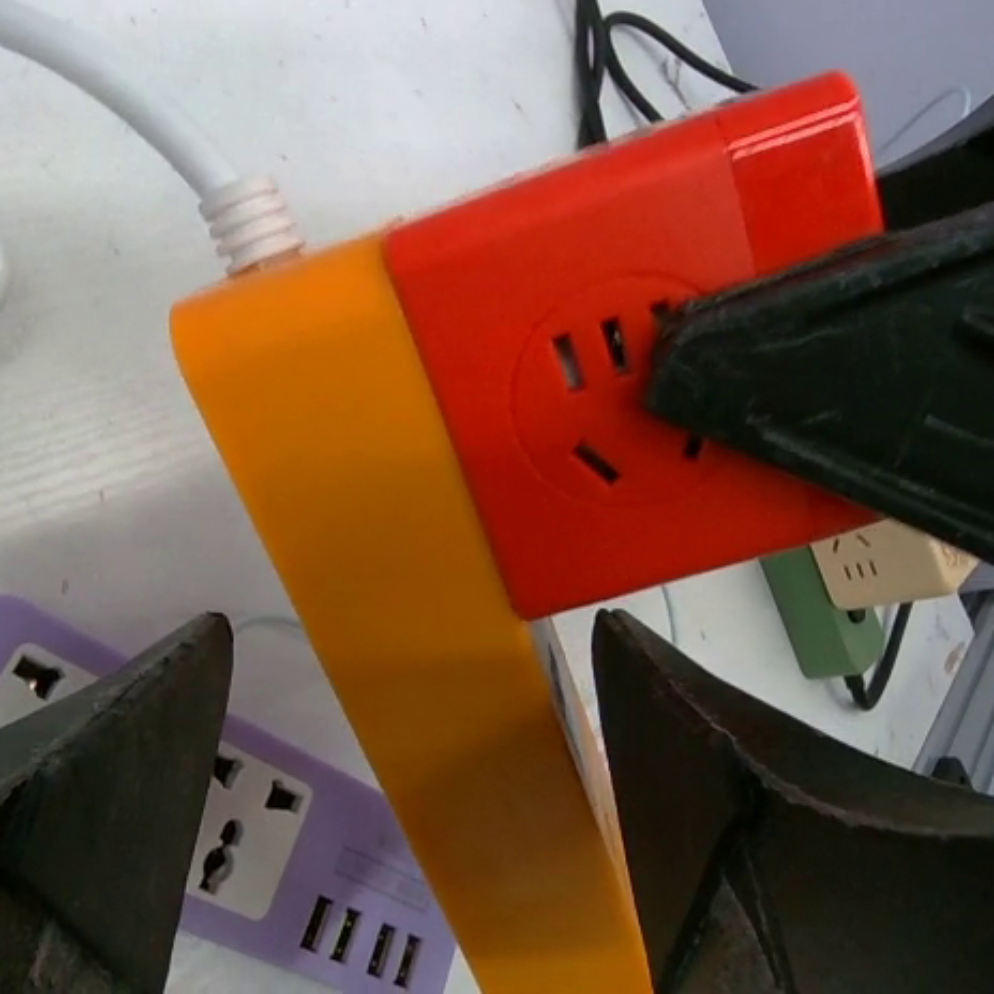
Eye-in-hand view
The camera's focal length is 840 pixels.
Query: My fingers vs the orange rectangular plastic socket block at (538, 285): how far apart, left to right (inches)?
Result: Right: 0.7 in
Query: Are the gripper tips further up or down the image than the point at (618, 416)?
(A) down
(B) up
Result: (A)
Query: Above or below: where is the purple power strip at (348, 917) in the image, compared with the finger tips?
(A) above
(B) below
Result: (B)
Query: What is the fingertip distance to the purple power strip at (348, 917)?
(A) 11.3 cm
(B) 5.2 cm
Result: (A)
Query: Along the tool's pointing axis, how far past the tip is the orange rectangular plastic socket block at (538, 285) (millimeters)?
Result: 6 mm
